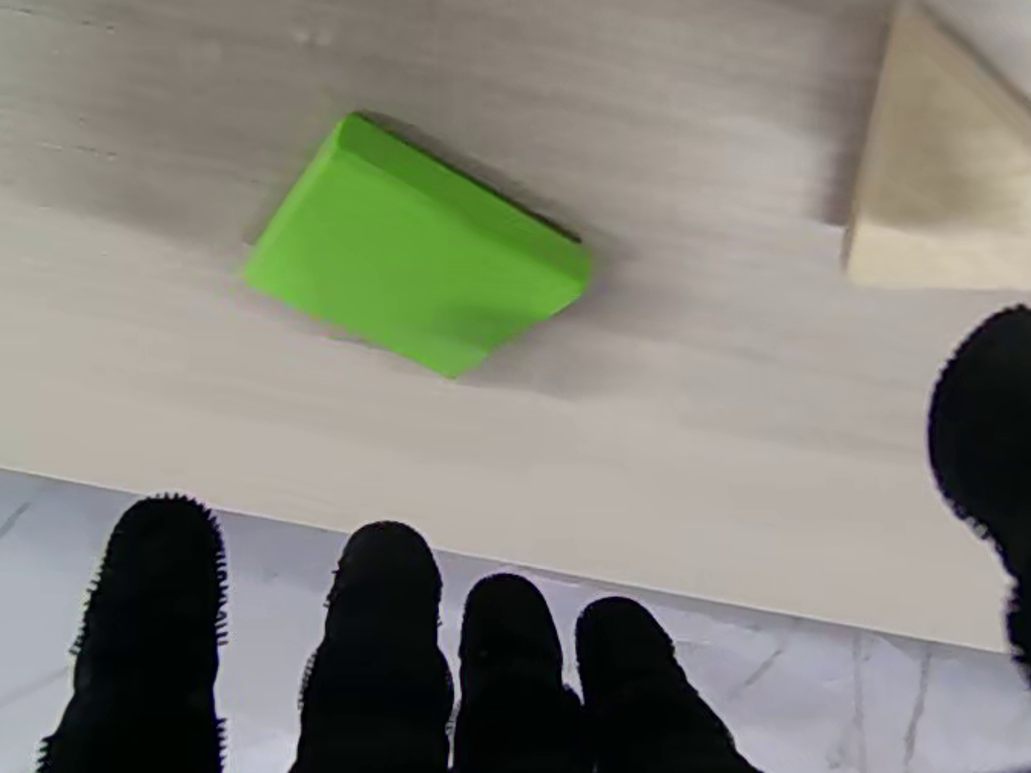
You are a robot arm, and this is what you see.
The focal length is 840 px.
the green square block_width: 4.8 centimetres
